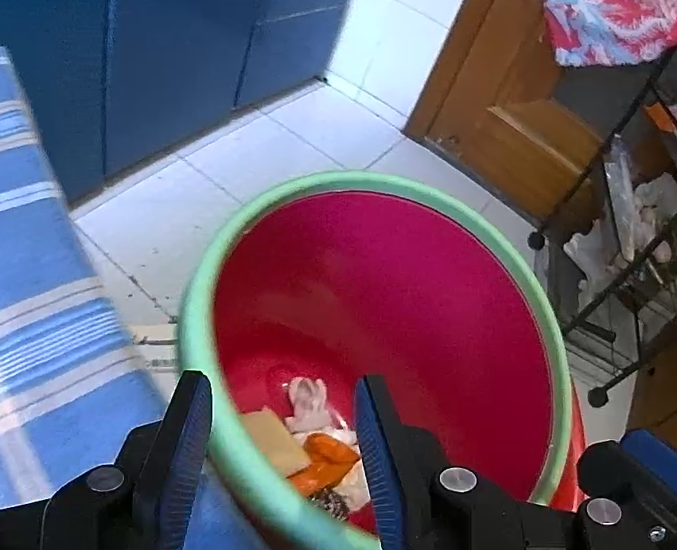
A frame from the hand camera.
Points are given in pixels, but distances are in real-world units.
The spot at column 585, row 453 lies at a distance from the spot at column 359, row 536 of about 0.09 m.
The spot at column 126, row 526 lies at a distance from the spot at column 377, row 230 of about 0.29 m.
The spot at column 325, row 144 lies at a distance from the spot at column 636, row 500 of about 1.18 m.
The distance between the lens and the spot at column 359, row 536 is 0.18 m.
